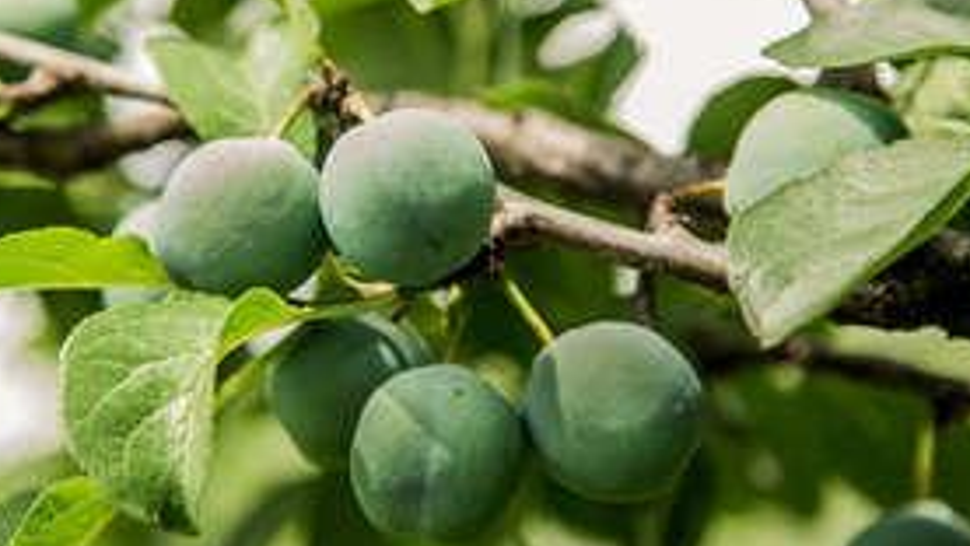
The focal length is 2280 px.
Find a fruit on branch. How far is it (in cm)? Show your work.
Location: (407, 197)
Opposite edges: (344, 257), (474, 134)
Span in the image = √((474 - 344)² + (257 - 134)²) = 179 px
Actual span ≈ 2.8 cm
Distance = focal length × actual span / span in the image = 2280 × 2.8 / 179 = 35.7 cm
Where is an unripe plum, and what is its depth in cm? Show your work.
Location: (614, 411)
Opposite edges: (555, 341), (674, 477)
Span in the image = √((674 - 555)² + (477 - 341)²) = 181 px
Actual span ≈ 2.9 cm
Distance = focal length × actual span / span in the image = 2280 × 2.9 / 181 = 36.5 cm
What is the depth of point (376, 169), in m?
0.356
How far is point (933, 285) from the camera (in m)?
0.361
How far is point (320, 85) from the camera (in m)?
0.402
